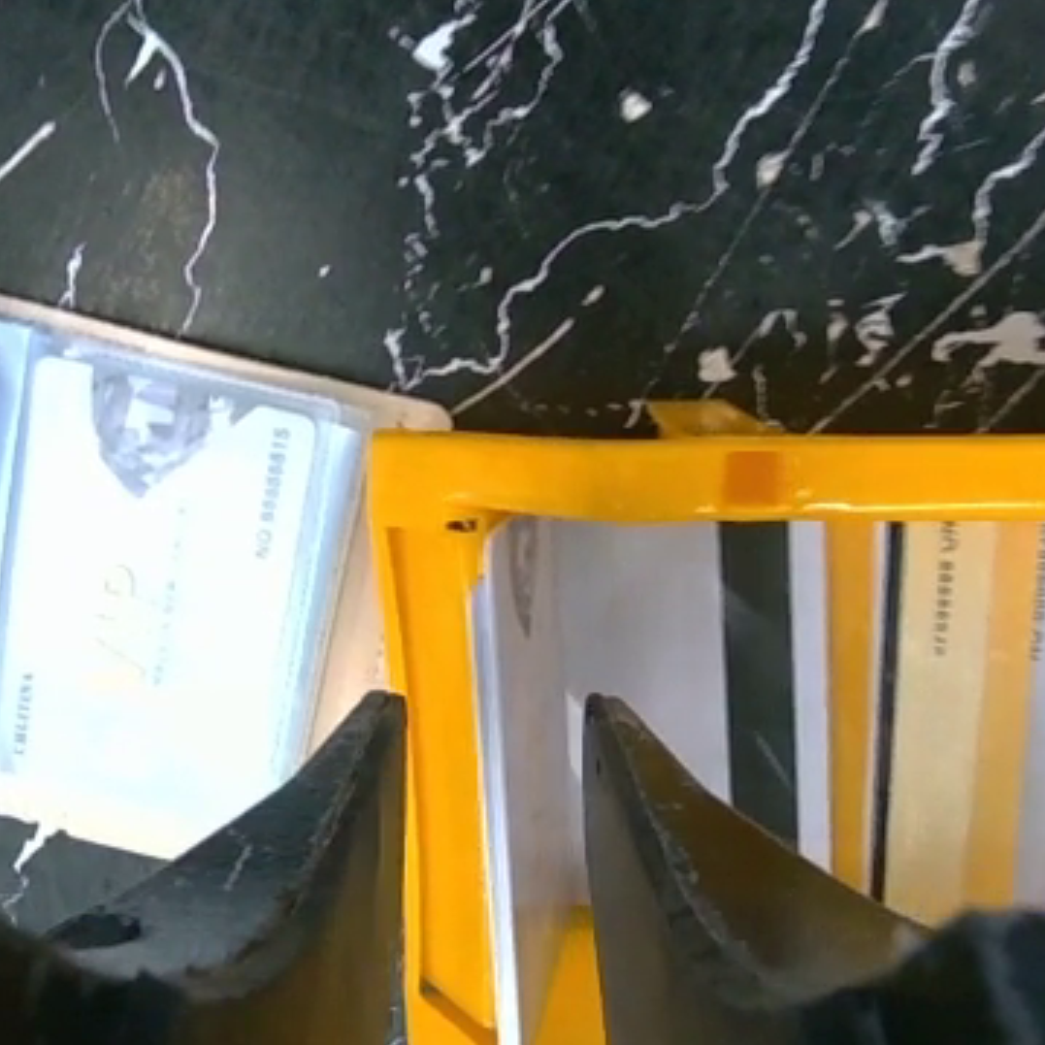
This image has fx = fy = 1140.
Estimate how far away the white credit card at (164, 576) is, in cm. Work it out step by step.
Actual span ≈ 8.6 cm
Edge pixels: (133, 806), (192, 382)
Span in pixels = sqrt((192 - 133)^2 + (806 - 382)^2) = 428 px
Depth = focal length * actual span / span in pixels = 1140 * 8.6 / 428 = 22.9 cm
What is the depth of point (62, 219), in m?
0.211
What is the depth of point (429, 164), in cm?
20.7
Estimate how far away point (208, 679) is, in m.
0.221
